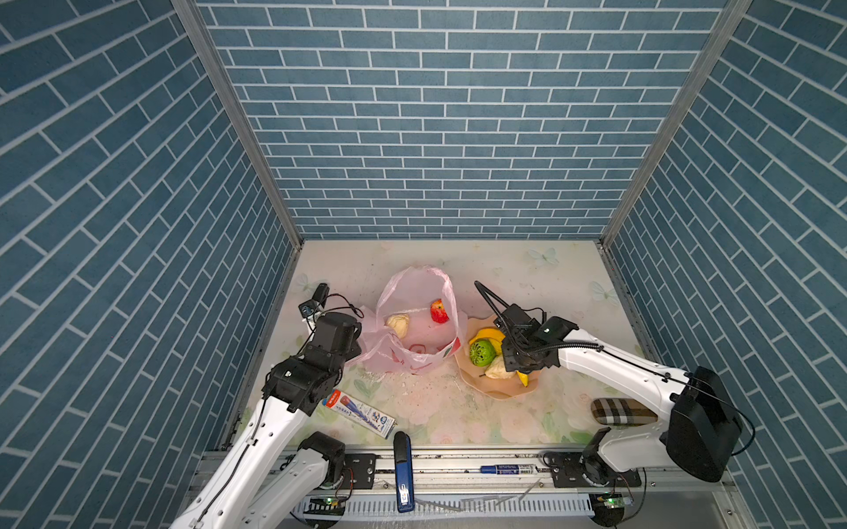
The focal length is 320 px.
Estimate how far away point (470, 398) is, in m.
0.86
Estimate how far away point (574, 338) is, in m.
0.57
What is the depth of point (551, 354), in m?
0.59
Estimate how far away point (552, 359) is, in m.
0.58
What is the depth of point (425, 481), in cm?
74.1
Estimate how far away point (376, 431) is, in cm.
80.1
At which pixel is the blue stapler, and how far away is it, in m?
(404, 477), 0.713 m
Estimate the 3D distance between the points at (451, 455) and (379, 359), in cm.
29.1
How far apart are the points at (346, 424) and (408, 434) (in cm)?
16.0
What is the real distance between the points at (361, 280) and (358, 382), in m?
0.35
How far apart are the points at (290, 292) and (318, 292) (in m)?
0.12
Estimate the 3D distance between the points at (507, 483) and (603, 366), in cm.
42.8
